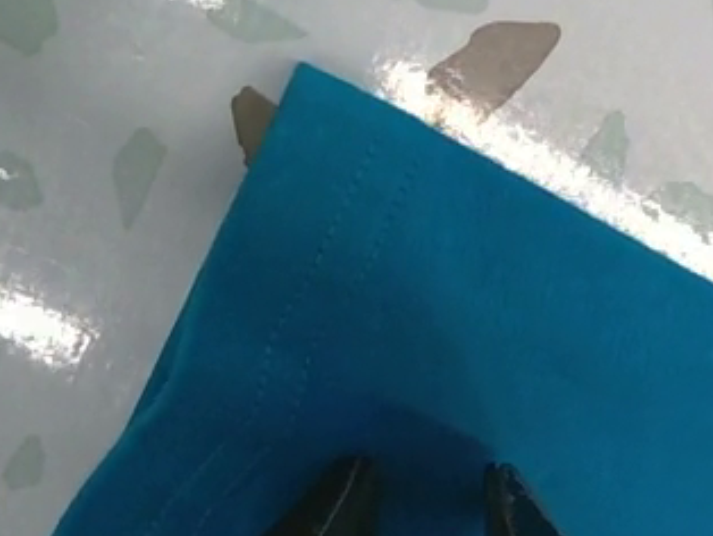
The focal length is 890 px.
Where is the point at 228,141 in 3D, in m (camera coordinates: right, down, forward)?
(-0.019, -0.019, 0.140)

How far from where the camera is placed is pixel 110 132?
0.139 m

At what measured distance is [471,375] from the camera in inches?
5.81

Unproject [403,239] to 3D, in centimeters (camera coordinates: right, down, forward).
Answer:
(0.8, -0.4, 14.3)

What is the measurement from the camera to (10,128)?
0.138 metres

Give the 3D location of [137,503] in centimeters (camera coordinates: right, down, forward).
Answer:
(-3.5, 3.8, 14.7)

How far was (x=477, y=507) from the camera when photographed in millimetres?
153

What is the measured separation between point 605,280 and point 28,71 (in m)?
0.094

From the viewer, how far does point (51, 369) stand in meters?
0.145

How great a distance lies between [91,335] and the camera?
14.4 centimetres

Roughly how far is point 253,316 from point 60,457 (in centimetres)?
3.9

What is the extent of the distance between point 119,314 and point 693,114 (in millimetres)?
99

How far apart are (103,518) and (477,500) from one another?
0.062m

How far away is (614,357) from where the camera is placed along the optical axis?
0.148 m

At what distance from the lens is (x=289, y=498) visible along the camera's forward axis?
0.151m

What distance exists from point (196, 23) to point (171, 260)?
36 millimetres

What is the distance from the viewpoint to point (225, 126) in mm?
140
